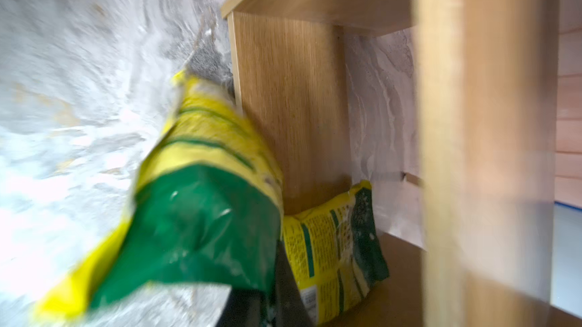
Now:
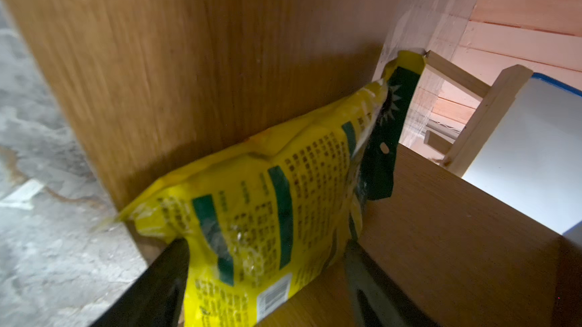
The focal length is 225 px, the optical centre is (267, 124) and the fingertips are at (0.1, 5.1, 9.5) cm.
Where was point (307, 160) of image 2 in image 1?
[314, 222]
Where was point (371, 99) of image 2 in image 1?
[343, 201]
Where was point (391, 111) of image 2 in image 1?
[368, 213]
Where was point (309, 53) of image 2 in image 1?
[313, 181]
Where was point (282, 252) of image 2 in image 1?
[308, 264]
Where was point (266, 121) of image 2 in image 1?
[302, 211]
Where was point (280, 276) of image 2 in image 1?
[310, 284]
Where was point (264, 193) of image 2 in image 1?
[299, 230]
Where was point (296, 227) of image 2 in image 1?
[313, 252]
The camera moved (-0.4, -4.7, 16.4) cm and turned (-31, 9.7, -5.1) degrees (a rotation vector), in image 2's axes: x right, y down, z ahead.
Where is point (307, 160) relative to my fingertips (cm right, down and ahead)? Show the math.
In image 1: (314, 222)
Lens distortion: small, but non-square pixels can throw off triangulation
Depth by eye ≈ 8.3 cm
Right of the camera = (x - centre x) · depth / focal length = (307 - 267) · 8.3 / 225 = 1.5 cm
Down from the camera = (y - centre y) · depth / focal length = (160 - 124) · 8.3 / 225 = 1.3 cm
Offset = (right, down, depth) - fingertips = (1.5, 1.3, 8.3) - (0.1, 5.1, 9.5) = (1.4, -3.8, -1.2) cm
Between the fingers? no
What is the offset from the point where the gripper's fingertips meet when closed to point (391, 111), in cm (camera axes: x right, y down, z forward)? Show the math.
In image 1: (368, 213)
Lens distortion: small
Corrected for the turn = (368, 213) rotated by (31, -9.7, 5.1) degrees = (318, 91)
Parallax in x = 318 - 391 = -73 px
Pixels from centre = 318 - 267 = 51 px
Depth = (focal length · move right - pixels from centre · move ahead) / parallax = (225 · (-0.4) - 51 · 16.4) / (-73) = (-90 - 836.4) / (-73) = -926.4 / (-73) = 12.7 cm
Right of the camera = (x - centre x) · depth / focal length = (391 - 267) · 12.7 / 225 = 7.0 cm
Down from the camera = (y - centre y) · depth / focal length = (111 - 124) · 12.7 / 225 = -0.7 cm
Offset = (right, down, depth) - fingertips = (7.0, -0.7, 12.7) - (0.1, 5.1, 9.5) = (6.9, -5.8, 3.2) cm
Between the fingers? no
